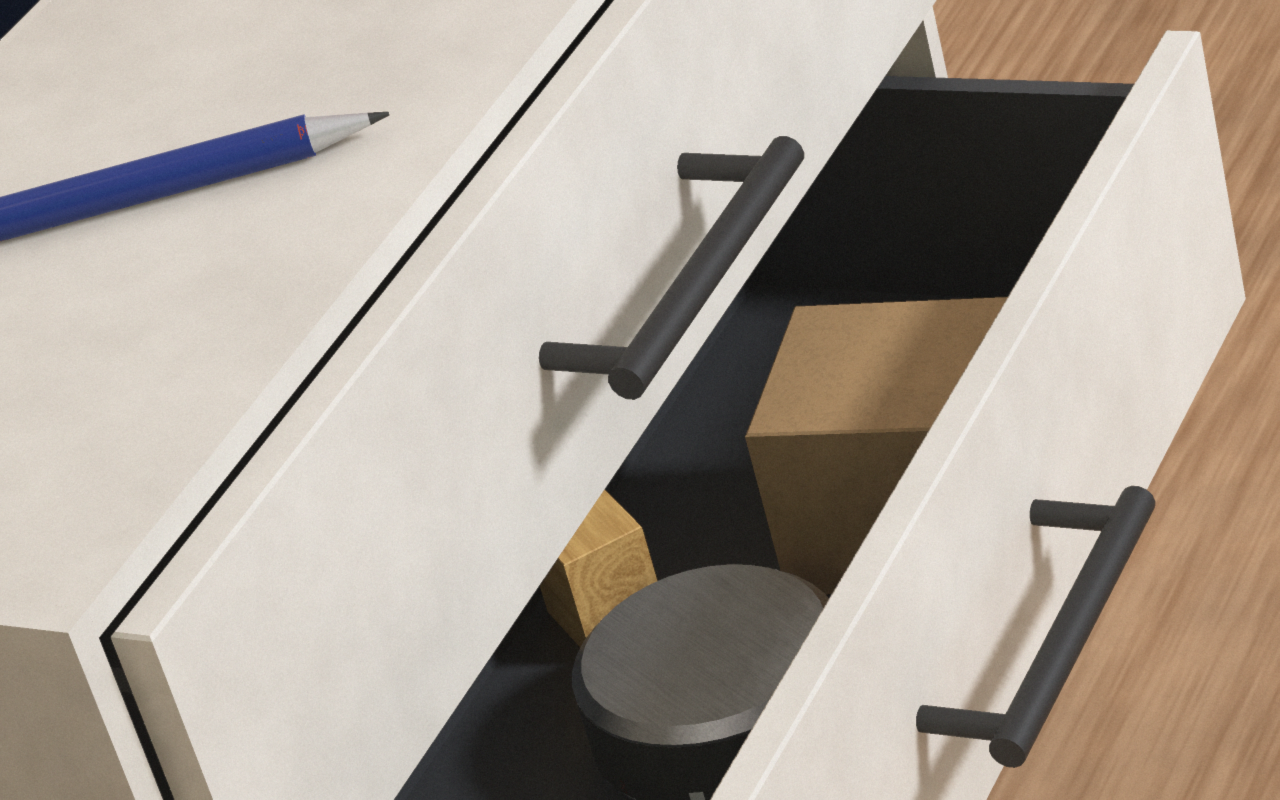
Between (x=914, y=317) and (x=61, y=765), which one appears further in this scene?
(x=914, y=317)

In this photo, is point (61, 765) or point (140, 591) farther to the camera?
point (140, 591)

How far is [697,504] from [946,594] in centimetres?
20.5

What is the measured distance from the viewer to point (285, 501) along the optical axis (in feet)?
3.143

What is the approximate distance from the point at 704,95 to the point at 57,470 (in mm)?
273

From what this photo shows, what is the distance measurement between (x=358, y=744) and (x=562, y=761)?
0.215 metres

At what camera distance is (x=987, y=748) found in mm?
1143

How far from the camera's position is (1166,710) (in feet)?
4.473

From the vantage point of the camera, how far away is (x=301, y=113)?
1.081 m

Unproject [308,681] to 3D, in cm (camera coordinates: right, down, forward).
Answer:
(-8.4, 7.1, 97.3)

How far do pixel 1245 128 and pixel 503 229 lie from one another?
2.264 feet

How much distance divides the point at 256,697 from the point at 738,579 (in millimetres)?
280

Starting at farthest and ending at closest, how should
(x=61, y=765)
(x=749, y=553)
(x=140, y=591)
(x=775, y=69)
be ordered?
(x=749, y=553), (x=775, y=69), (x=140, y=591), (x=61, y=765)

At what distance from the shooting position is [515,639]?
1.262 metres

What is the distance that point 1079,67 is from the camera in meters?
1.737

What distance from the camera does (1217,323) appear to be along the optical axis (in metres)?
1.302

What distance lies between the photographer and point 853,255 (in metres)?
1.375

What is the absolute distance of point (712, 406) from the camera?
134.5 cm

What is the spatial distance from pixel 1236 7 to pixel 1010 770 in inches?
20.44

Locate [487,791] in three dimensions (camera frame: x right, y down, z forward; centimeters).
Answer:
(-4.8, 12.2, 120.1)

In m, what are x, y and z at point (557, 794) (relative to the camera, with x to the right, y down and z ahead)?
(-0.026, 0.122, 1.192)

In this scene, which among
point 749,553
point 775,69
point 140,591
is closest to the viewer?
point 140,591
